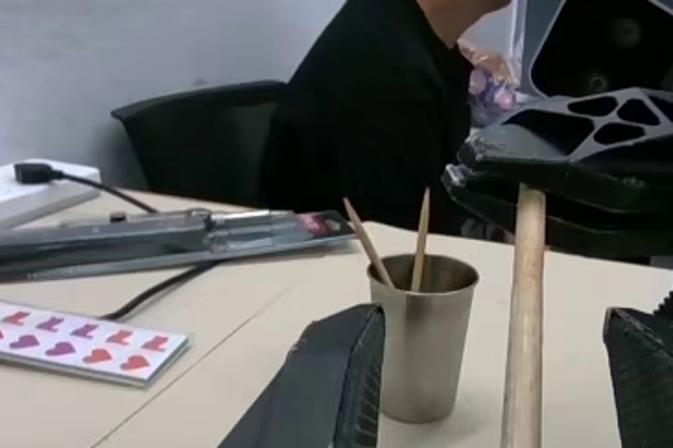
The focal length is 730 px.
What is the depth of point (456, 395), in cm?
43.7
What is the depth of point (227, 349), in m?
0.48
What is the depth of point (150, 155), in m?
0.89
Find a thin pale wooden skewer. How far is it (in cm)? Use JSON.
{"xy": [419, 260], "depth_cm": 44.3}
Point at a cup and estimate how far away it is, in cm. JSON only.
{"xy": [428, 321], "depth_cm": 41.0}
